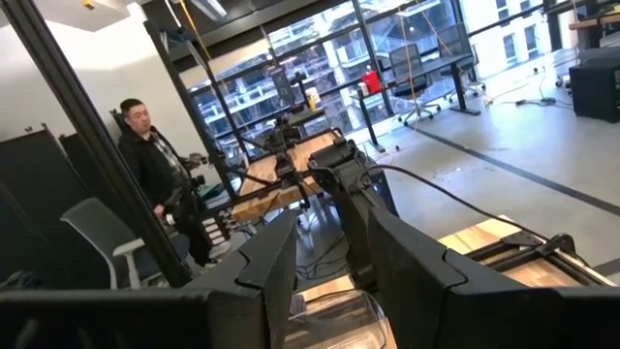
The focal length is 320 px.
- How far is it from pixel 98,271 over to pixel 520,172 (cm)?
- 373.3cm
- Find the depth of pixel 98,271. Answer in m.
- 2.759m
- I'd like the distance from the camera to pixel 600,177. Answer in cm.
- 217.8cm
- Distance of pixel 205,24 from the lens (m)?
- 4.838m
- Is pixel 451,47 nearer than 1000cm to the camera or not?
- Yep
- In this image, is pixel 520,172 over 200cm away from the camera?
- Yep
